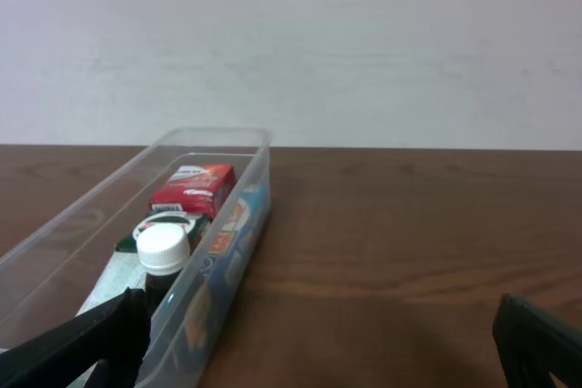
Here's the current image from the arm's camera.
Input: Is the fingertip distance to the container located at x=38, y=281 shorter than 0.63 m?
Output: yes
